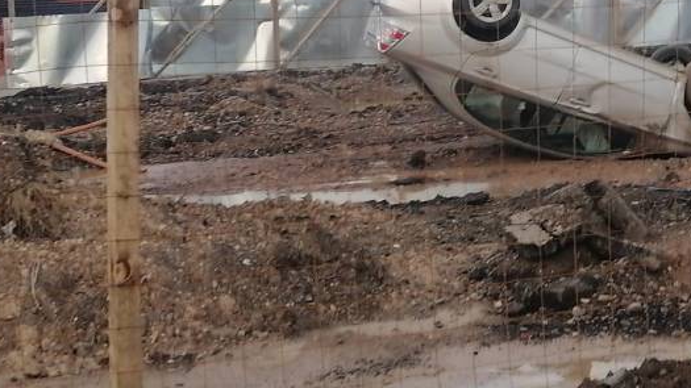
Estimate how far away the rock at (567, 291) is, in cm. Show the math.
Edge pixels: (541, 296), (600, 282)
Real size ≈ 34.2 cm
Size in the image = √((600 − 541)² + (296 − 282)²) = 61 px
Focal length ≈ 1240 px
Distance = focal length × real size ÷ size in the image = 1240 × 34.2 ÷ 61 = 695.2 cm
